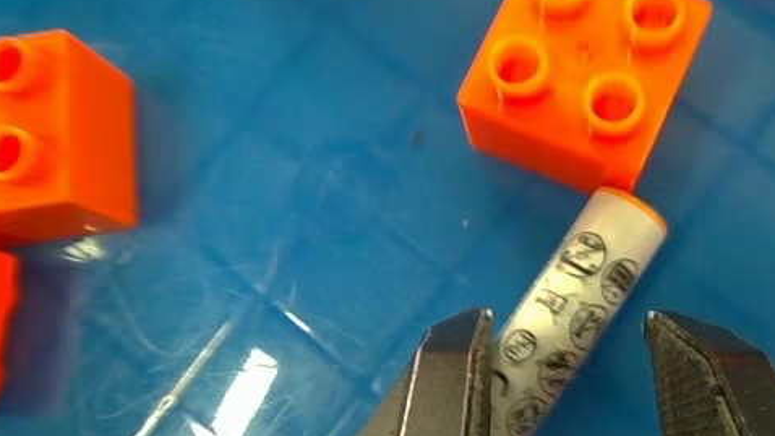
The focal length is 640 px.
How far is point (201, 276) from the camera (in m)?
0.128
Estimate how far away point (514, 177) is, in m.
0.126
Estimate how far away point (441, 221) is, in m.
0.126
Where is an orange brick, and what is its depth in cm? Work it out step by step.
Location: (576, 75)
Edges: (491, 29), (669, 108)
Size in pixels = √((669 - 491)² + (108 - 29)²) = 195 px
Physical size ≈ 3.3 cm
Distance = focal length × physical size / size in pixels = 640 × 3.3 / 195 = 10.8 cm
